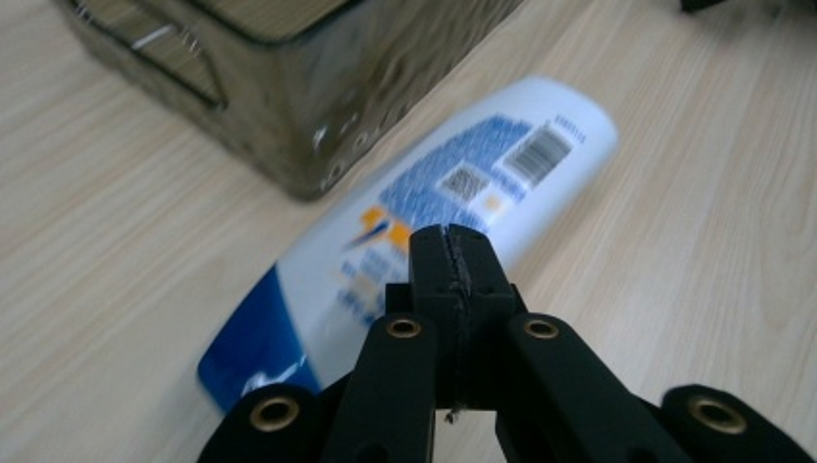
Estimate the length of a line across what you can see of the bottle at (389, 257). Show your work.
True size ≈ 17.1 cm
Edges: (208, 391), (597, 106)
Apparent size = √((597 - 208)² + (391 - 106)²) = 482 px
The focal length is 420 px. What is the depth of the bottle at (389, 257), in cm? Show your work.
Depth = focal length · true size / apparent size = 420 · 17.1 / 482 = 14.9 cm
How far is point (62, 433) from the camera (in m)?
0.128
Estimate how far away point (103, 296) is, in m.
0.148
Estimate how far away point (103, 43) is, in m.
0.176
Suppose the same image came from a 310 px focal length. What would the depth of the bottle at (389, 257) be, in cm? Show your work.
Depth = focal length · true size / apparent size = 310 · 17.1 / 482 = 11.0 cm
